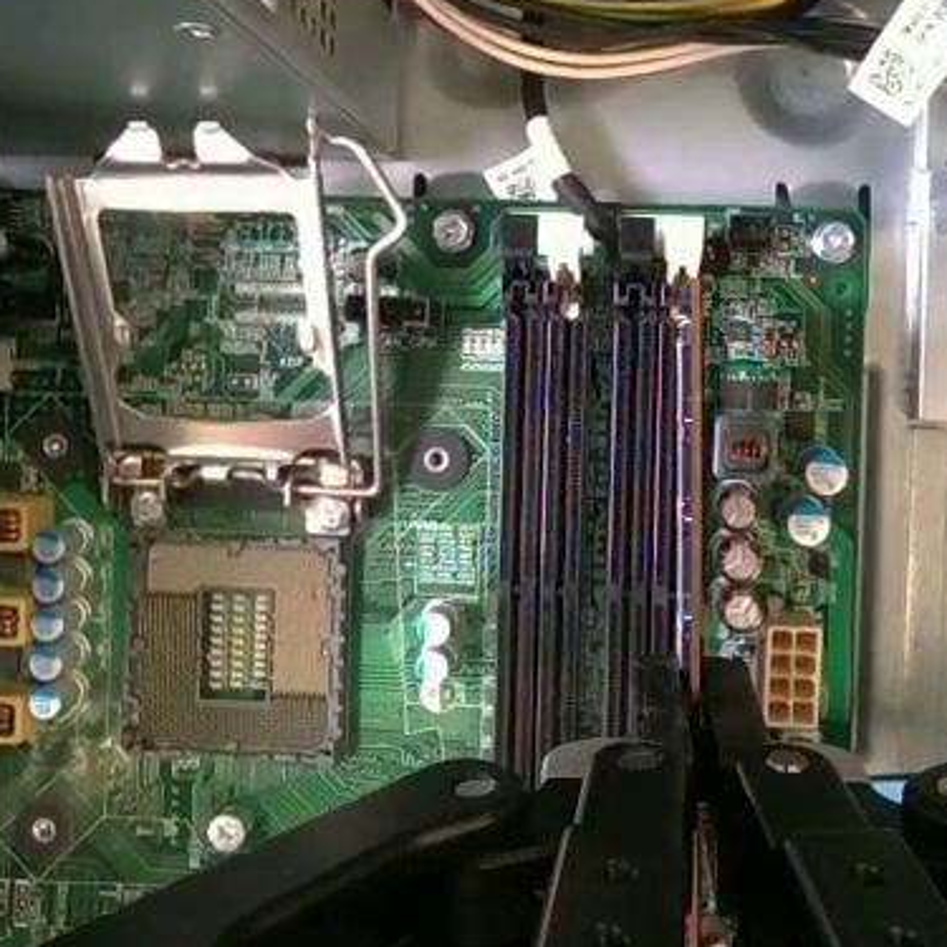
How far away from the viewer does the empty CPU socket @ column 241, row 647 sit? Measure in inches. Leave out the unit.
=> 7.5
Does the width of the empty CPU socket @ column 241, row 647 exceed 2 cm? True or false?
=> True.
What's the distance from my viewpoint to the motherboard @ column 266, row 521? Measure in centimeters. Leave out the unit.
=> 19.0
